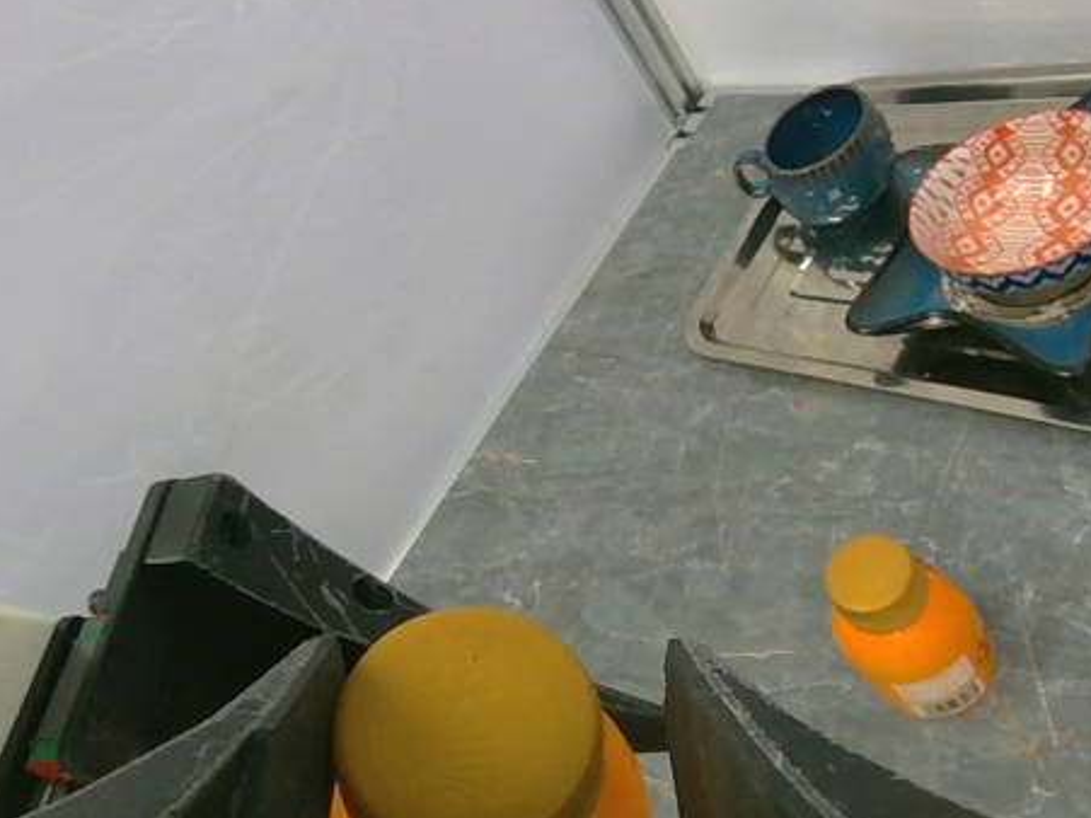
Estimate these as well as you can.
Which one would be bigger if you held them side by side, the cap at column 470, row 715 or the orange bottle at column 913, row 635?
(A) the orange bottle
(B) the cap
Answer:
A
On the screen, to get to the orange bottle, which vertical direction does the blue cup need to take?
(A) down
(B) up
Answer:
A
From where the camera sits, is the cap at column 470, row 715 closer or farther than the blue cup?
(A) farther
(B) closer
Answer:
B
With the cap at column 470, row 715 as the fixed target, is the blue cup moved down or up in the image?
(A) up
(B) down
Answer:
B
